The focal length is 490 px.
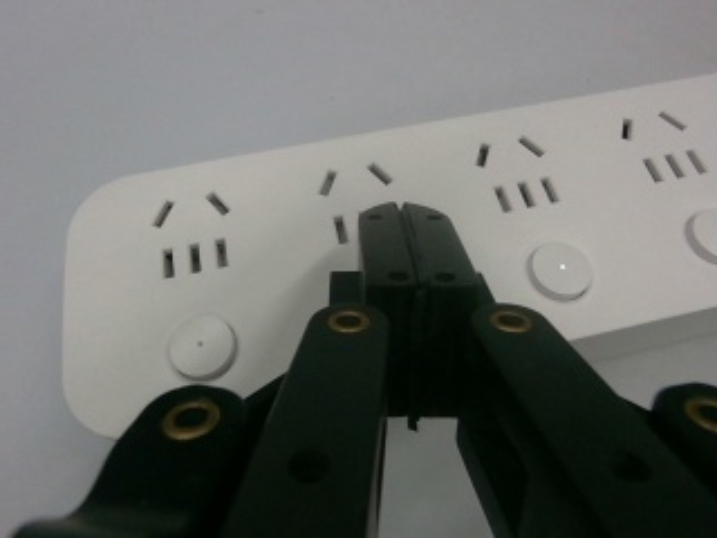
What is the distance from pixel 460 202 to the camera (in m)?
0.123

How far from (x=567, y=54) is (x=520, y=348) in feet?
0.534

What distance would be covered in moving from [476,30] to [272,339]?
0.157 m

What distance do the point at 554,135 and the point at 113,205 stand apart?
4.66 inches

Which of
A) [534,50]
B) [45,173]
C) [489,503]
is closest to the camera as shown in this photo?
[489,503]

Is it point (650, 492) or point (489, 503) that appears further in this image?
point (489, 503)

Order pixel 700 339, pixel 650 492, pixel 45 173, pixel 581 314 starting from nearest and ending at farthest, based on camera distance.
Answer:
pixel 650 492, pixel 581 314, pixel 700 339, pixel 45 173

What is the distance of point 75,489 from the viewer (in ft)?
0.403

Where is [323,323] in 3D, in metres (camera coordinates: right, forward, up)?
(-0.005, 0.076, -0.009)

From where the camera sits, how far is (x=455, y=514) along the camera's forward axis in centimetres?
11.9

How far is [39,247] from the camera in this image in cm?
15.3

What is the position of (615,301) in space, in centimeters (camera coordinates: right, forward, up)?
(5.9, 11.1, -0.8)

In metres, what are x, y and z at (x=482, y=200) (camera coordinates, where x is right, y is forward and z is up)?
(0.032, 0.123, 0.017)

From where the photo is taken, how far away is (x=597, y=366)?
13.6 centimetres

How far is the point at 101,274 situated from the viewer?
0.115 meters

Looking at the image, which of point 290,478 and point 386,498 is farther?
point 386,498

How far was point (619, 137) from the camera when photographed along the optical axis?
0.431 ft

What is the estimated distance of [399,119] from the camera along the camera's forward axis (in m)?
0.174

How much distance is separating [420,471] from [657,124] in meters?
0.115

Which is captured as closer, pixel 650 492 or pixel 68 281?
pixel 650 492

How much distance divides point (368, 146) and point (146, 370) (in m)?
0.078

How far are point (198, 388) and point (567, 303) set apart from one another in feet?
0.274

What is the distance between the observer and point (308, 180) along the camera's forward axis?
12.6 centimetres
